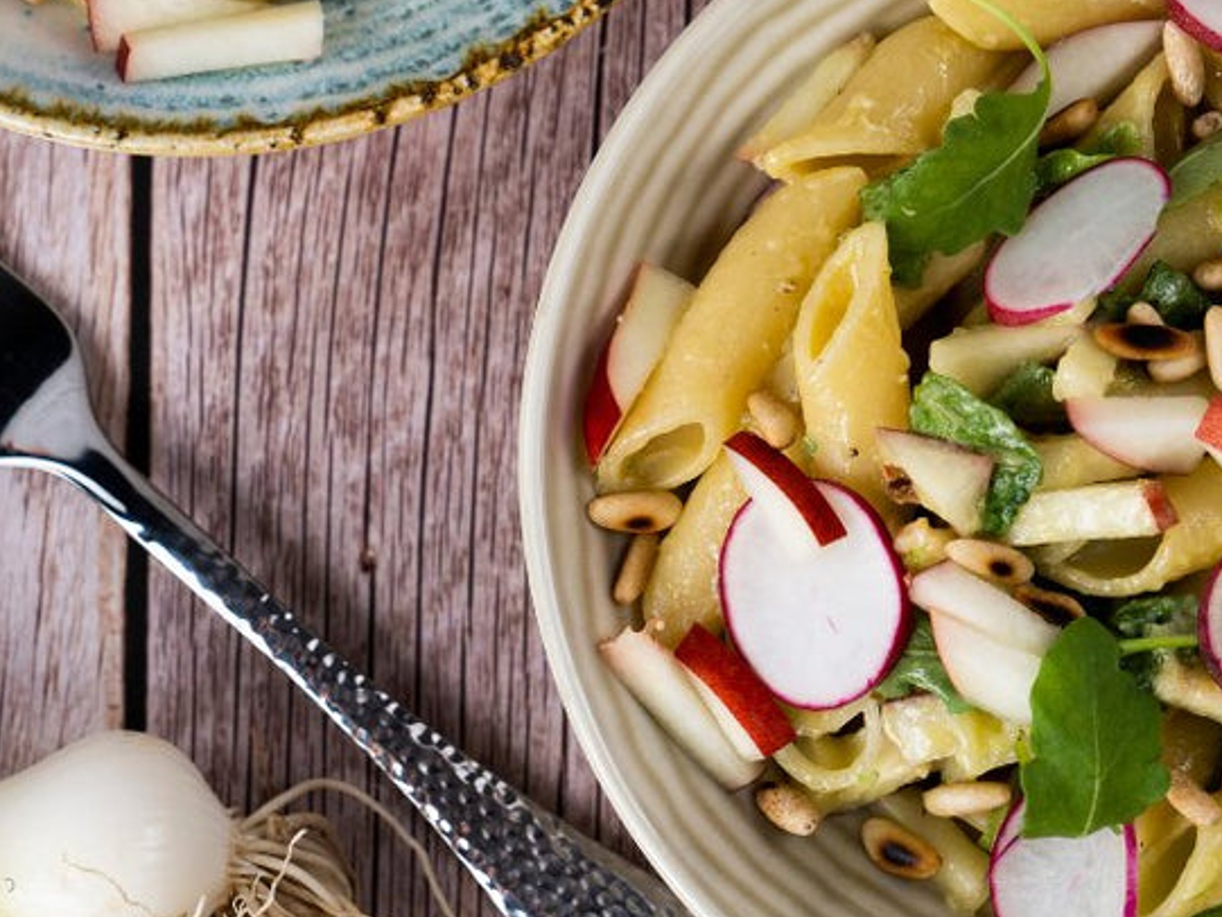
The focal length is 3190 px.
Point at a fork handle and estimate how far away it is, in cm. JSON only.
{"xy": [489, 821], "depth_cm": 47.8}
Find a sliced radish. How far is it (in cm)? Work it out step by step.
Pixel: (814, 601)
Endpoints: (757, 439), (852, 701)
Size in pixels = sqrt((852 - 757)^2 + (701 - 439)^2) = 279 px
True size: about 3.8 cm
Depth = focal length * true size / size in pixels = 3190 * 3.8 / 279 = 43.4 cm
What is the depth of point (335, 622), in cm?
49.7
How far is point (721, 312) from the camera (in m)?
0.440
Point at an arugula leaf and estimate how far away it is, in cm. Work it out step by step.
Pixel: (1089, 739)
Endpoints: (1085, 834), (1094, 619)
Size in pixels = sqrt((1094 - 1085)^2 + (834 - 619)^2) = 215 px
True size: about 2.8 cm
Depth = focal length * true size / size in pixels = 3190 * 2.8 / 215 = 41.5 cm
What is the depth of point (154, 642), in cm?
50.0
